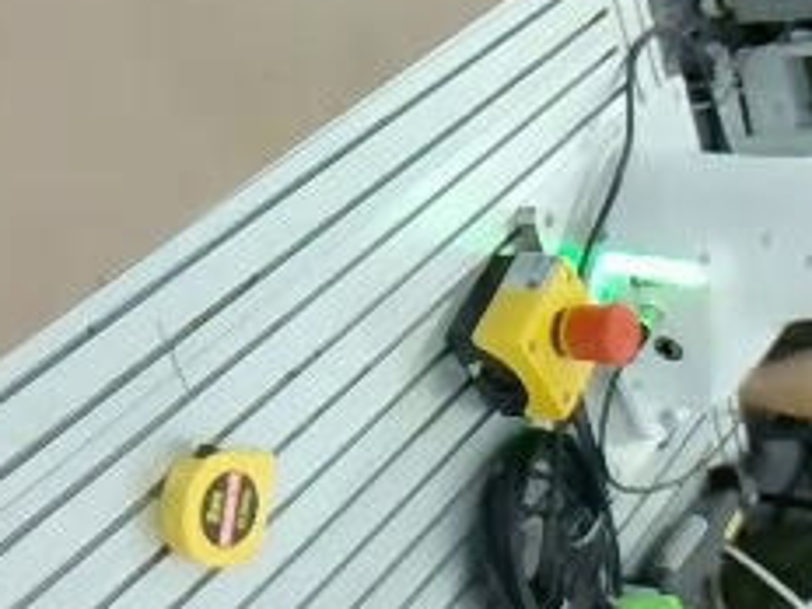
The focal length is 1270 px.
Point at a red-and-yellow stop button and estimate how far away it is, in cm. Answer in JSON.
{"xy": [558, 337], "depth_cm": 76.1}
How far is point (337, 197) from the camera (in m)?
0.710
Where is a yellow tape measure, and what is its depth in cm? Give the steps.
Location: (218, 505)
Endpoints: (209, 564), (220, 449)
Apparent size = √((220 − 209)² + (564 − 449)²) = 116 px
True size ≈ 5.9 cm
Distance = focal length × true size / apparent size = 1270 × 5.9 / 116 = 64.6 cm
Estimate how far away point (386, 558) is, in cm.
76.1
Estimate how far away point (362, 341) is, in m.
0.733
